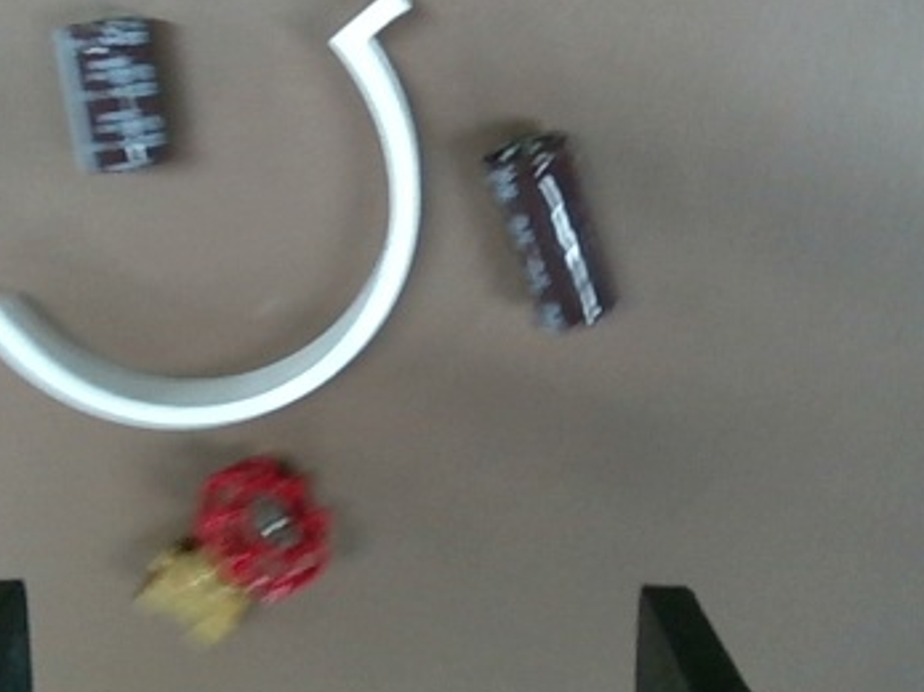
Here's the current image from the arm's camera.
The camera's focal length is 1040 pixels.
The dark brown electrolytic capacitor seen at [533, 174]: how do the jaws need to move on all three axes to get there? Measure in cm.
right by 5.4 centimeters, up by 7.2 centimeters and forward by 17.6 centimeters

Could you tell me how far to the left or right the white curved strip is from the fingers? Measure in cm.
left by 10.3 centimeters

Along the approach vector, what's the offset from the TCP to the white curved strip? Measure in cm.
19.4 centimeters

